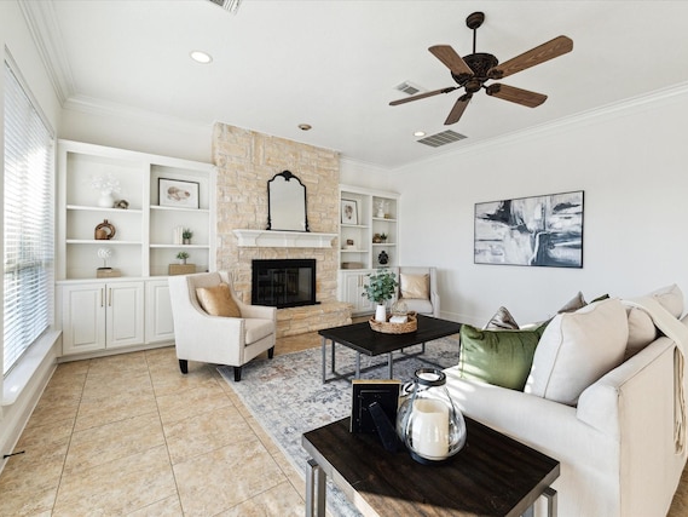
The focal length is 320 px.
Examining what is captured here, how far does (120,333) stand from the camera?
11.4 ft

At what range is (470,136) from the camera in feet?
14.6

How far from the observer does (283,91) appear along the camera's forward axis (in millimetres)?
3306

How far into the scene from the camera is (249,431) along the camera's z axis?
2118 mm

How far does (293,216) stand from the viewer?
4862 mm

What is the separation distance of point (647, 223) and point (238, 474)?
4.27 metres

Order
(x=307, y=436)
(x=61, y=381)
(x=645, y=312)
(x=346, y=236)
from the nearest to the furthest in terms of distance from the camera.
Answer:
1. (x=307, y=436)
2. (x=645, y=312)
3. (x=61, y=381)
4. (x=346, y=236)

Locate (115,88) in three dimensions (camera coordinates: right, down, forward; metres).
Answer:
(-2.32, -1.72, 3.30)

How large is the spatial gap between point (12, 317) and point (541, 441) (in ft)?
10.3

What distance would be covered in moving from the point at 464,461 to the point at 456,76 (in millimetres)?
2344

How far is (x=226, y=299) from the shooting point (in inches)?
127

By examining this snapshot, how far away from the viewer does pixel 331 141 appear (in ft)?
15.7

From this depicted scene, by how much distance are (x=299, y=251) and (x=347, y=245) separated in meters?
1.14

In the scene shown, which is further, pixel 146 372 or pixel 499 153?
pixel 499 153

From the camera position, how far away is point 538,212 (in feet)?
13.5

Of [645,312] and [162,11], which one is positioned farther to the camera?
[162,11]

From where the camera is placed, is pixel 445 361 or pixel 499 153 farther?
pixel 499 153

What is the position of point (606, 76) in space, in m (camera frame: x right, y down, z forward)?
(2.36, -1.63, 2.93)

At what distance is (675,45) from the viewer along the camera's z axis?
2.48 meters

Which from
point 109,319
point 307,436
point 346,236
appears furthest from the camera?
point 346,236

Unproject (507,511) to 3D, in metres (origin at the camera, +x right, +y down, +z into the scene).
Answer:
(0.41, 0.63, 0.81)

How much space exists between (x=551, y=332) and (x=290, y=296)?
402 centimetres

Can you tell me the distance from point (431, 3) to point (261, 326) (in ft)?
9.45
